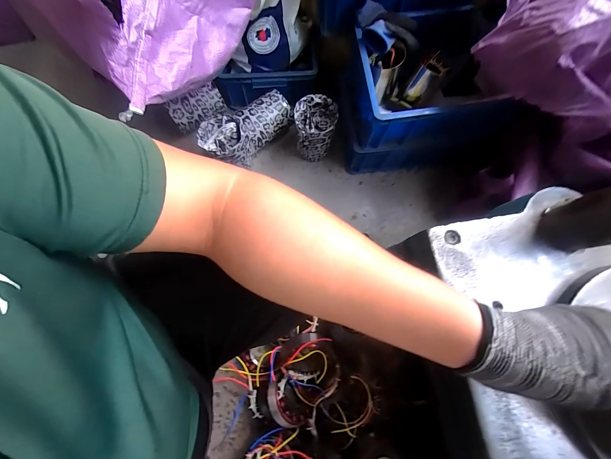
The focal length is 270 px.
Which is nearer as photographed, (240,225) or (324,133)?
(240,225)

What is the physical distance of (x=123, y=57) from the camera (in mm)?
372

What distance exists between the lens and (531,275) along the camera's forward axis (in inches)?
14.21

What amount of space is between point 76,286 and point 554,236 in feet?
1.73

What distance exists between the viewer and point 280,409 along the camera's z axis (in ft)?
1.95

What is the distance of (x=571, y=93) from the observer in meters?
0.45

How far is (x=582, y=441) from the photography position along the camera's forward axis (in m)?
0.31

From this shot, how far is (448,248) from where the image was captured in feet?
1.20

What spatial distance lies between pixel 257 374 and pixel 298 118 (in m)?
0.70

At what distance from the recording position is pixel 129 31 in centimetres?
37.1

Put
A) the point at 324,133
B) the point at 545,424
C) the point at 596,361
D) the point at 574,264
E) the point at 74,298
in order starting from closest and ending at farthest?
1. the point at 596,361
2. the point at 74,298
3. the point at 545,424
4. the point at 574,264
5. the point at 324,133

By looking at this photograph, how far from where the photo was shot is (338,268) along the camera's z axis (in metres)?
0.22

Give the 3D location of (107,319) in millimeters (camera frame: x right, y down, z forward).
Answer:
(-175, 80, 237)

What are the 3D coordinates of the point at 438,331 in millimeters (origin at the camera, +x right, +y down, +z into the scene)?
(101, 77, 202)

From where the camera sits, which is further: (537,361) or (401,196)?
(401,196)

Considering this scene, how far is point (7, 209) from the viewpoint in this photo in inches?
6.22

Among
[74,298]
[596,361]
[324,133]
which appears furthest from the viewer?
[324,133]

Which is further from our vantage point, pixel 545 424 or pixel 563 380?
pixel 545 424

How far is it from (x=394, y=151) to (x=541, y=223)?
440 mm

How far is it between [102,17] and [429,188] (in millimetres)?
831

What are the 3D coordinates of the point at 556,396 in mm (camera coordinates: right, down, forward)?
(166, 110, 177)

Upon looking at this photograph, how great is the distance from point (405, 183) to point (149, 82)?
720 mm

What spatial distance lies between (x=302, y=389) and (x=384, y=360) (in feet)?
0.81
